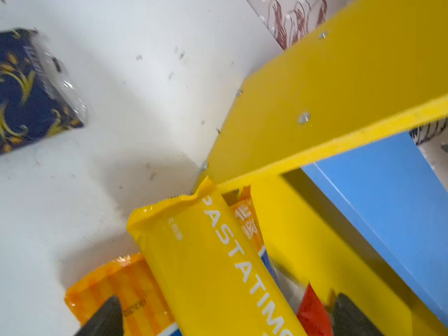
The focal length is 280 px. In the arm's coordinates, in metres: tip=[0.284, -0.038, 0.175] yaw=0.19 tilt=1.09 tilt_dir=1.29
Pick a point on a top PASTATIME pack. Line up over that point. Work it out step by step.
Top PASTATIME pack: at (199, 257)
Spot straight below the gripper: (81, 301)
Gap right in the image ≈ 0.058 m
Gap up in the image ≈ 0.026 m
Image right, in the arm's axes = (cos(yaw), sin(yaw)) = (cos(0.19), sin(0.19)) = (0.982, 0.189)
Image up, in the arm's axes = (-sin(yaw), cos(yaw)) = (-0.189, 0.982)
Move = gap right × image right + gap up × image up = 0.058 × (0.982, 0.189) + 0.026 × (-0.189, 0.982) = (0.052, 0.036) m
Target = tip + move = (0.284, -0.038) + (0.052, 0.036) = (0.336, -0.002) m
Distance to move = √(0.052² + 0.036²) = 0.063 m
Lined up before moving (within 0.02 m)? 0.063 ≥ 0.02, so no
